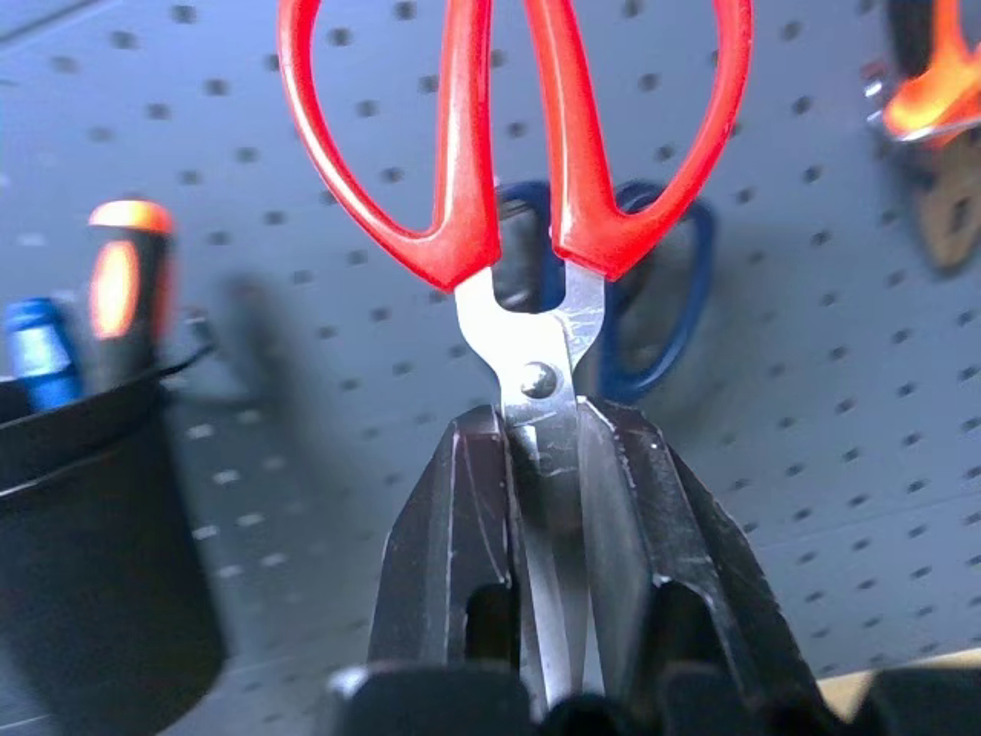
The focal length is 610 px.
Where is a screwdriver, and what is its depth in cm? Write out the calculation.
Pixel: (134, 229)
Edge pixels: (130, 200), (133, 377)
Size in the image = √((133 − 130)² + (377 − 200)²) = 177 px
True size ≈ 5.6 cm
Distance from the camera = focal length × true size / size in the image = 610 × 5.6 / 177 = 19.3 cm
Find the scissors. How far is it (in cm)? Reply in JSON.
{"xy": [532, 351], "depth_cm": 10.0}
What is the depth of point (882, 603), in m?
0.282
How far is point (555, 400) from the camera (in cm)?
9.9
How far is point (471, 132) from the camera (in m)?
0.098
